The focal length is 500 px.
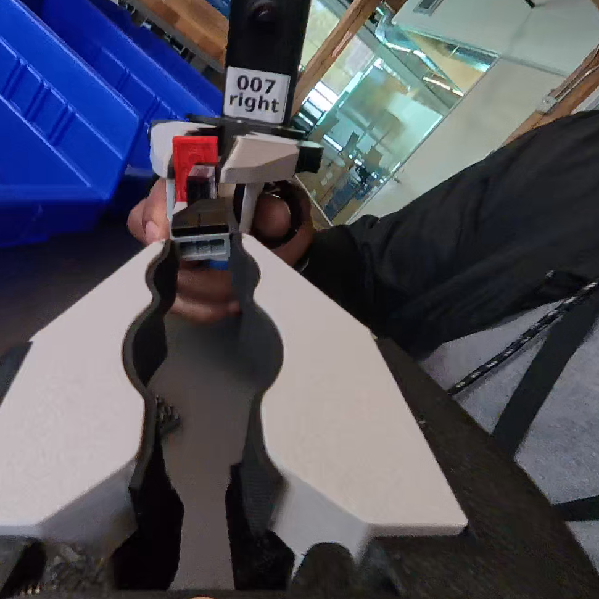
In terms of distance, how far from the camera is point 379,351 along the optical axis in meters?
0.097

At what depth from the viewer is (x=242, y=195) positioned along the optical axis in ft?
0.715

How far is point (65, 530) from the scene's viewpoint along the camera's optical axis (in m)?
0.060

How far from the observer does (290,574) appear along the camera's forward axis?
0.236m

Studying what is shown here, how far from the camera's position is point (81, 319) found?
0.093 meters

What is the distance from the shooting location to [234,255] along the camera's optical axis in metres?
0.125

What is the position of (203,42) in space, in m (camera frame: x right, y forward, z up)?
(-0.307, 1.474, 0.781)

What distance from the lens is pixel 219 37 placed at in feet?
4.956

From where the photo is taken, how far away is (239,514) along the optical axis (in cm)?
25.1

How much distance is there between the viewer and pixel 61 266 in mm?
295
